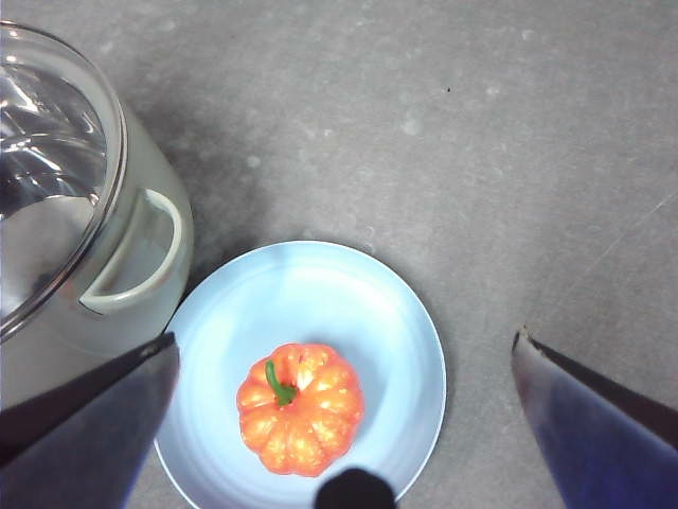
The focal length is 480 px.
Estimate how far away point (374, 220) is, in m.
0.398
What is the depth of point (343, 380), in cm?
29.1
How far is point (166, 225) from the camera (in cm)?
29.0
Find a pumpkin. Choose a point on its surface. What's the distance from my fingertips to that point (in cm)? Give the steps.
Where the fingertips would meet: at (347, 345), depth ≈ 13.4 cm
Pumpkin: at (300, 408), depth ≈ 28.5 cm
Ahead = object depth − fingertip depth = 28.5 − 13.4 = 15.1 cm
Right of the fingertips ≈ -2.8 cm
Down from the fingertips ≈ 6.7 cm
Total distance = √(ahead² + right² + down²) = √(15.1² + (-2.8)² + 6.7²) = 16.8 cm
